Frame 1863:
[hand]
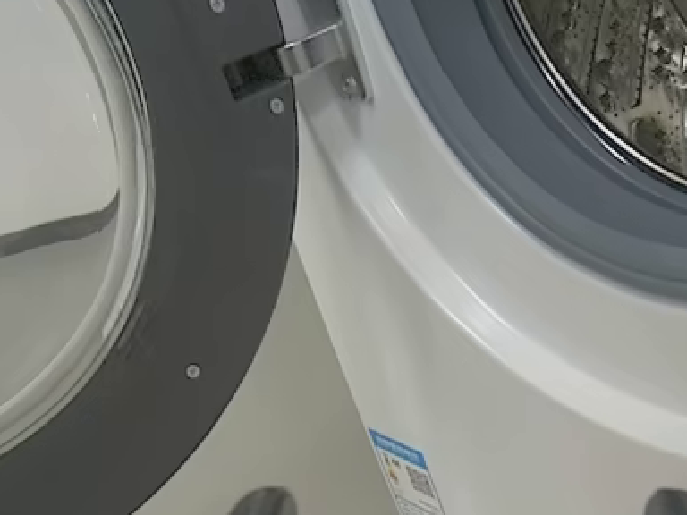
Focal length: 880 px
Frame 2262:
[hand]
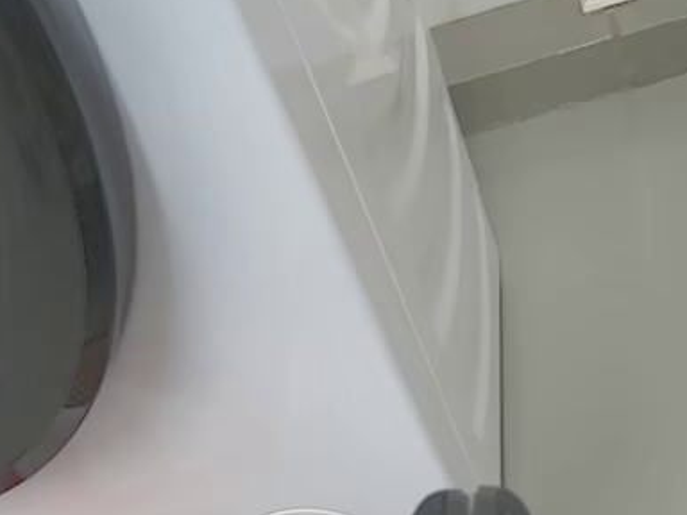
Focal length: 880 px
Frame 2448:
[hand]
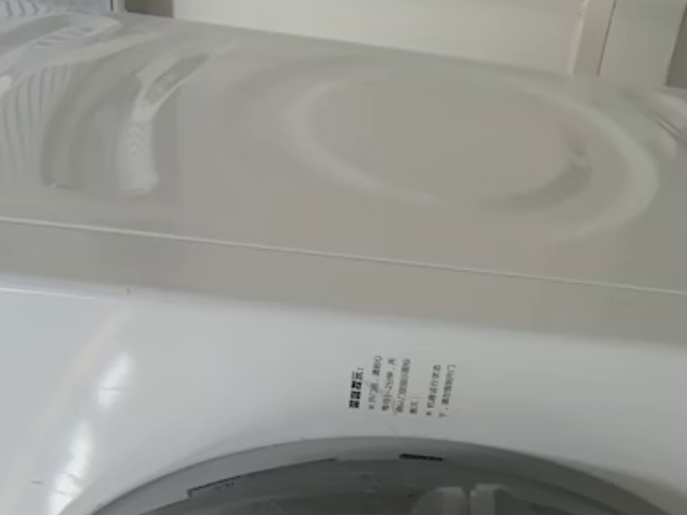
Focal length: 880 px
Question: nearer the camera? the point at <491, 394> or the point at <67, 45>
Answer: the point at <491, 394>

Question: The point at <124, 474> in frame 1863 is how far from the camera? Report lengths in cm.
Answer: 50.1 centimeters

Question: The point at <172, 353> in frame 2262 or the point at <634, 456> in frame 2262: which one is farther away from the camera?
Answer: the point at <634, 456> in frame 2262

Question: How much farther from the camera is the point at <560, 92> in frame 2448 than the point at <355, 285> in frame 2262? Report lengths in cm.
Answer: 28.5 centimeters

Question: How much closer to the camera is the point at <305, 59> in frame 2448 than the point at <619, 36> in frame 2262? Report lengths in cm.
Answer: 41.7 centimeters

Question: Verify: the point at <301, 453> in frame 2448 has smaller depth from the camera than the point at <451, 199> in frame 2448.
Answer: yes

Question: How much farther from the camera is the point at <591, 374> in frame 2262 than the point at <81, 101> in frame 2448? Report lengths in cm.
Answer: 14.7 centimeters

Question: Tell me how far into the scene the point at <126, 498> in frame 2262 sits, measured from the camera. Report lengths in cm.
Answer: 55.6 centimeters

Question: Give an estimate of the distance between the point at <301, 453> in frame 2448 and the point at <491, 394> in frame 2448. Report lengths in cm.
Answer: 9.2 centimeters

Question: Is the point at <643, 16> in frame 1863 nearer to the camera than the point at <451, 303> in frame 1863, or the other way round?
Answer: the point at <451, 303> in frame 1863

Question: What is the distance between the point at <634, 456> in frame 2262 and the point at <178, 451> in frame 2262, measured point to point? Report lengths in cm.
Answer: 34.7 centimeters

